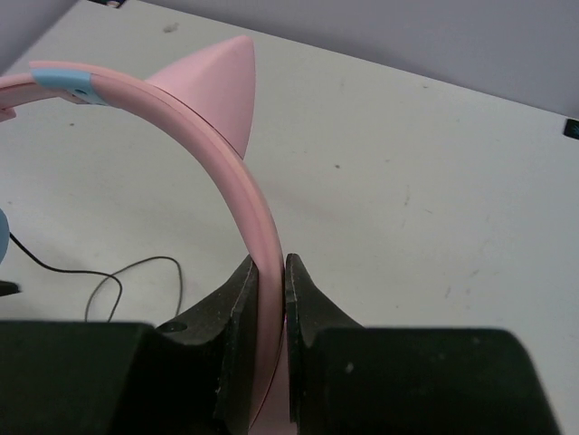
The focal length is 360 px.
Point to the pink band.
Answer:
(269,272)

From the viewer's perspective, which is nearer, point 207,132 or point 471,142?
point 207,132

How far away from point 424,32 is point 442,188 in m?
0.241

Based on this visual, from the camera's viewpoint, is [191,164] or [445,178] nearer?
[445,178]

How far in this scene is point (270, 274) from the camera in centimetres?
12.3

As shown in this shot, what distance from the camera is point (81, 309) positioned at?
0.479 meters

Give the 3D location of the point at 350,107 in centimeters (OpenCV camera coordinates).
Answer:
(9.8, -18.6, 57.1)

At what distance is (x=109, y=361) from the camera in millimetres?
32

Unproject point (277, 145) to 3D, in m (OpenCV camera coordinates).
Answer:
(-0.020, -0.121, 0.556)

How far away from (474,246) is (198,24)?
650 millimetres

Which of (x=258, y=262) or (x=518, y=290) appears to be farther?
(x=518, y=290)

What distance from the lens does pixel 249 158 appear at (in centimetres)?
55.2

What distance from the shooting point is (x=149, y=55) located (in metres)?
0.681

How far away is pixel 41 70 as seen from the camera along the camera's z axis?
12.8 centimetres

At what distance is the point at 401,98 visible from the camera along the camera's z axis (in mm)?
567

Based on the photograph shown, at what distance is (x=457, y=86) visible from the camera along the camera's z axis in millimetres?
564

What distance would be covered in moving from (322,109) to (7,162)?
548 millimetres

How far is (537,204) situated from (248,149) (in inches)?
16.39
